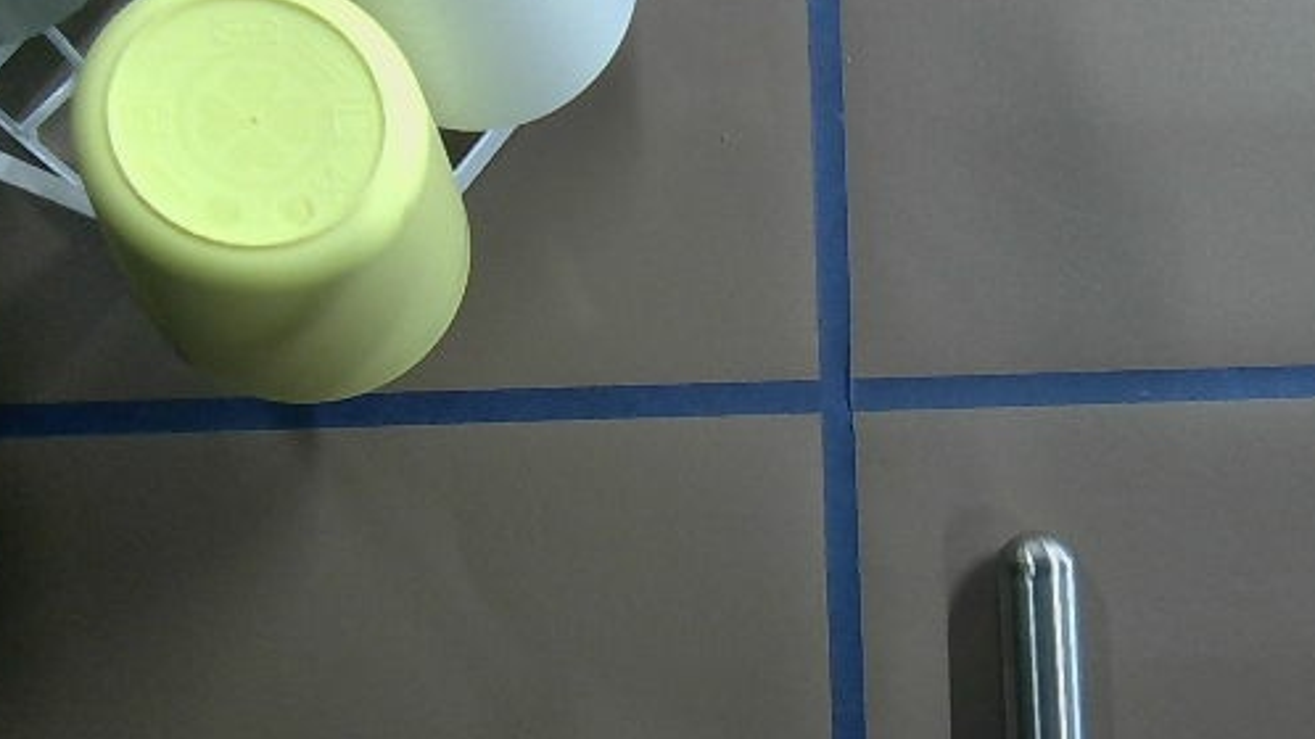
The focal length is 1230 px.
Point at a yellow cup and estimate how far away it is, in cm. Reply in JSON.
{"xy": [268, 175], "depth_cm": 20.7}
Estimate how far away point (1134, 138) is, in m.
0.371
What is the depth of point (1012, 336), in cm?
36.8
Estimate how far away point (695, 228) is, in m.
0.365
